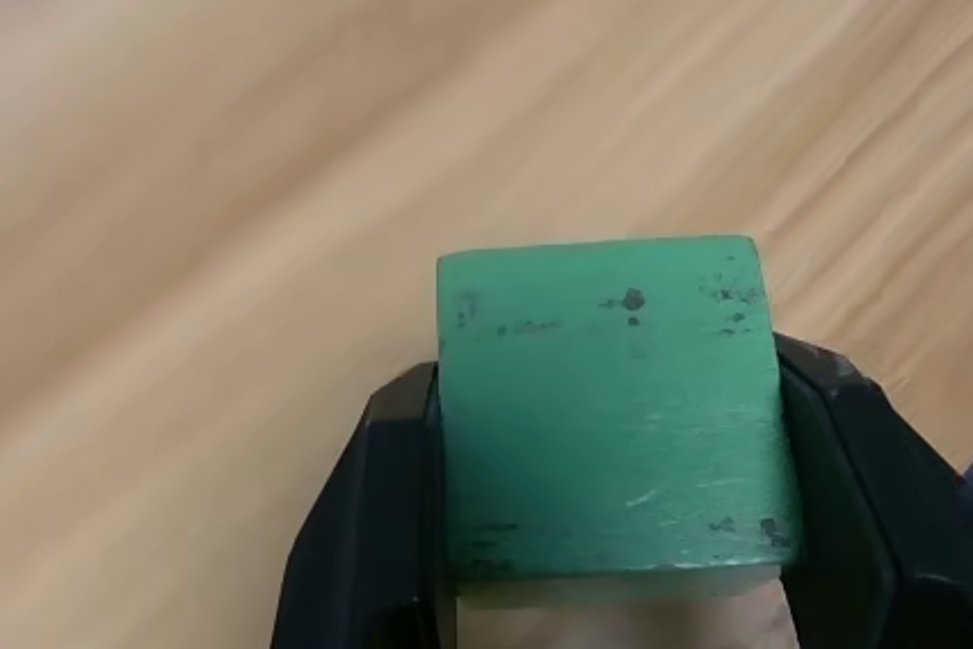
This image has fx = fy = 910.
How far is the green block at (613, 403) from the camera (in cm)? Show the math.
Real size ≈ 4.3 cm
Opposite edges: (602, 241), (626, 573)
Apparent size = sqrt((626 - 602)^2 + (573 - 241)^2) = 333 px
Depth = focal length * real size / apparent size = 910 * 4.3 / 333 = 11.8 cm
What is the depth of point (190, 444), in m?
0.18
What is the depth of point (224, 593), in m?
0.17
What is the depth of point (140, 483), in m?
0.18
